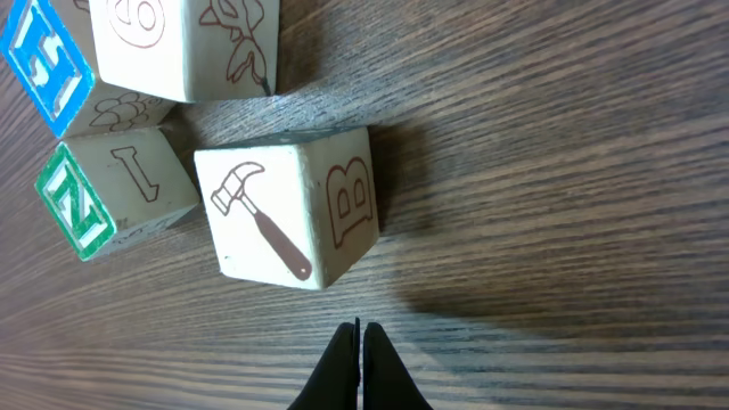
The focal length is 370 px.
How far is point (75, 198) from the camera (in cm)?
10.7
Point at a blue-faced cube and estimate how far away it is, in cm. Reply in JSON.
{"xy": [84, 106], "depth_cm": 9.3}
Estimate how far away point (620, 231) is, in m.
0.075
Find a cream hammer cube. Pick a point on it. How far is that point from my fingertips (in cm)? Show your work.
Where the fingertips would meet: at (360, 339), depth ≈ 9.5 cm
Cream hammer cube: at (287, 182), depth ≈ 7.0 cm
Forward = object depth - fingertip depth = 7.0 - 9.5 = -2.5 cm
Right of the fingertips ≈ -1.4 cm
Down from the fingertips ≈ -3.9 cm
Total distance = √(forward² + right² + down²) = √((-2.5)² + (-1.4)² + (-3.9)²) = 4.8 cm
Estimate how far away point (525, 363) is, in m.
0.093
